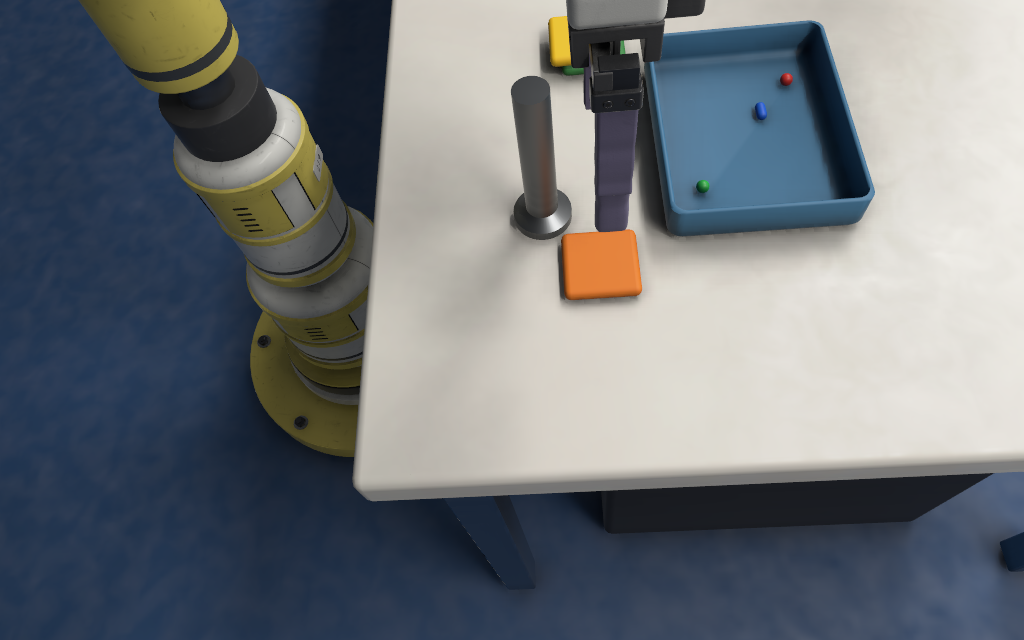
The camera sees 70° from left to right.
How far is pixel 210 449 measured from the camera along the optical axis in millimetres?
1312

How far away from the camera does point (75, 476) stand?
1.31m

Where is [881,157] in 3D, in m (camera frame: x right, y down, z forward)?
(0.280, -0.123, 0.557)

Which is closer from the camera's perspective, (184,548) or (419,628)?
(419,628)

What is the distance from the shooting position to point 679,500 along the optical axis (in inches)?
38.75

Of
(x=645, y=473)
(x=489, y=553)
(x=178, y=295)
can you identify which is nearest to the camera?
(x=645, y=473)

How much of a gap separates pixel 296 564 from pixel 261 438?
0.781 feet

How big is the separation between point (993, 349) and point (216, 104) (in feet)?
2.44

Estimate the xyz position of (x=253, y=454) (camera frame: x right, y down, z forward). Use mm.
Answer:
(-458, 238, 1299)

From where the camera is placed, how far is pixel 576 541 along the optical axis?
46.29 inches

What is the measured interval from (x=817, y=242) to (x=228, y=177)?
62.1 centimetres

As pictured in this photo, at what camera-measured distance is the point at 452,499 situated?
2.135 ft

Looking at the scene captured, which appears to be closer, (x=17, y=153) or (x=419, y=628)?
(x=419, y=628)

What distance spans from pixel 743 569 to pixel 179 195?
4.419 ft

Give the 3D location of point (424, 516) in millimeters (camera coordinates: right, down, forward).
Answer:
(-145, 326, 1218)

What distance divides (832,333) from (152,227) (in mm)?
1466

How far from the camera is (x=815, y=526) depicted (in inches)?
45.32

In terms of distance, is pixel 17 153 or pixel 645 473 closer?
pixel 645 473

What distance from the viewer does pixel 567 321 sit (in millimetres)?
517

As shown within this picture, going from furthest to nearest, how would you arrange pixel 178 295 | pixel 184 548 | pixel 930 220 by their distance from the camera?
pixel 178 295, pixel 184 548, pixel 930 220

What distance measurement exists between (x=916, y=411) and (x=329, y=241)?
0.74 metres

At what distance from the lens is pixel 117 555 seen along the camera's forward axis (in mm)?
1238

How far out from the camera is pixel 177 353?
55.57 inches
